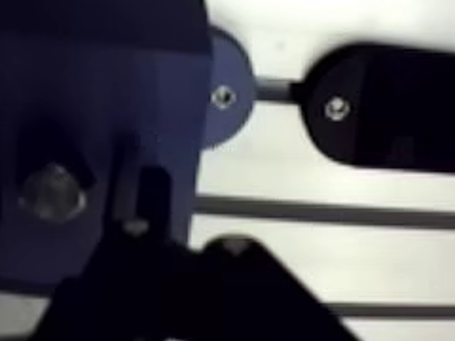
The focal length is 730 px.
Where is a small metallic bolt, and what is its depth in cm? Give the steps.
Location: (52, 196)
Endpoints: (31, 174), (74, 217)
Size in pixels = sqrt((74 - 31)**2 + (217 - 174)**2) = 61 px
True size ~ 1.5 cm
Depth = focal length * true size / size in pixels = 730 * 1.5 / 61 = 18.0 cm
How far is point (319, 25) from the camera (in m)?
0.246
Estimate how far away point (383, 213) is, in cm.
28.5
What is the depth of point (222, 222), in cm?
28.0
